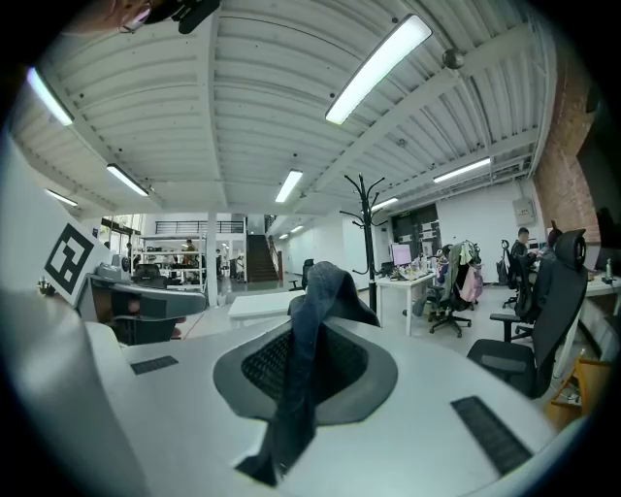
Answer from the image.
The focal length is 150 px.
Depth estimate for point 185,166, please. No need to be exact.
about 2.01 metres

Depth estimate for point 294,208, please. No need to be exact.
about 4.58 metres

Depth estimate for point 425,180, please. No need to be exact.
about 2.72 metres

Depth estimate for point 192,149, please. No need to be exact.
about 1.68 metres

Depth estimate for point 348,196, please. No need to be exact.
about 4.02 metres

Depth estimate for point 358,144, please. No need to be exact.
about 1.93 metres

